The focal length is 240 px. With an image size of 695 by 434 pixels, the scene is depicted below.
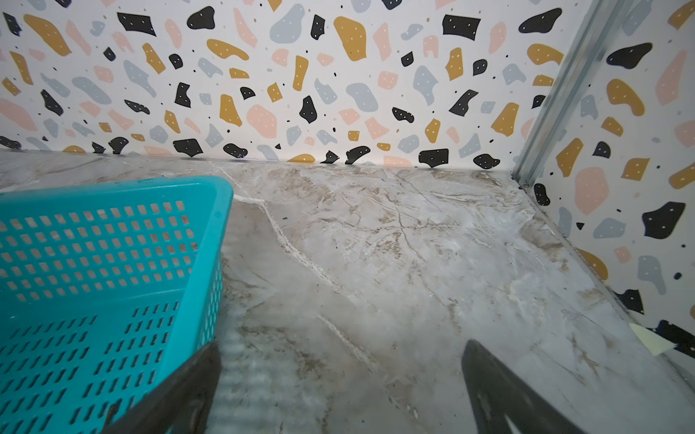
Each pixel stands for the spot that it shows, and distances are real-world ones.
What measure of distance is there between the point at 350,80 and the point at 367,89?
3.3 centimetres

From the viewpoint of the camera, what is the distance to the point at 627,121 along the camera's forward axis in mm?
307

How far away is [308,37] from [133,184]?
31.6 centimetres

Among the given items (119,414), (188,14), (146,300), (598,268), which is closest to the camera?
(119,414)

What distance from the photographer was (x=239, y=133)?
47.9 cm

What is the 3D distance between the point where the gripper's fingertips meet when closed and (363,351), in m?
0.133

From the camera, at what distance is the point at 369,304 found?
0.802ft

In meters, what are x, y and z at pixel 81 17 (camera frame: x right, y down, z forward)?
(-0.411, -0.293, 0.383)

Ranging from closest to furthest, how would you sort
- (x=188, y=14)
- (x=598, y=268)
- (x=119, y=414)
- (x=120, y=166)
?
(x=119, y=414), (x=598, y=268), (x=188, y=14), (x=120, y=166)

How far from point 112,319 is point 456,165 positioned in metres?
0.543

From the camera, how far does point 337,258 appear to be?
11.33 inches

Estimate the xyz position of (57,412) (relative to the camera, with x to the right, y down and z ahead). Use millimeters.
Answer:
(-208, 135, 177)

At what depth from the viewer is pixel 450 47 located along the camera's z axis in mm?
370

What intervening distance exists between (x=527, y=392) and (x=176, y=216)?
25.9 cm

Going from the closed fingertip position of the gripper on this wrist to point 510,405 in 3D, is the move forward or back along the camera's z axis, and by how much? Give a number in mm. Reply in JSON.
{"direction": "back", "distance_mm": 26}

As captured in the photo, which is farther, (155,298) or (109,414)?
(155,298)

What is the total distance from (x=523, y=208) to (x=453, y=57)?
0.241 metres

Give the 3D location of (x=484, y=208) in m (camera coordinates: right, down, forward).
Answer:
(0.210, -0.009, 0.359)

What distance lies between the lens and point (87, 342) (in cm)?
21.3

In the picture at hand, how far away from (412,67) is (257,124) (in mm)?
292

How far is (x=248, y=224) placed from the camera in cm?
33.2

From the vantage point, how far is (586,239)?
35.1cm

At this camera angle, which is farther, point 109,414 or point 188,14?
point 188,14

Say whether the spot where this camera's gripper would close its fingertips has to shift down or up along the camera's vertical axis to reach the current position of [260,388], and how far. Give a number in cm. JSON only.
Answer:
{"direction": "down", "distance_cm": 7.7}

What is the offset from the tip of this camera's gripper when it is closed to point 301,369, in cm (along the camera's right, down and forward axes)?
(-3.3, 6.9, 10.6)

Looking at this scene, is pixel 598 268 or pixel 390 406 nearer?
pixel 390 406

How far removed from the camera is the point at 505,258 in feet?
0.954
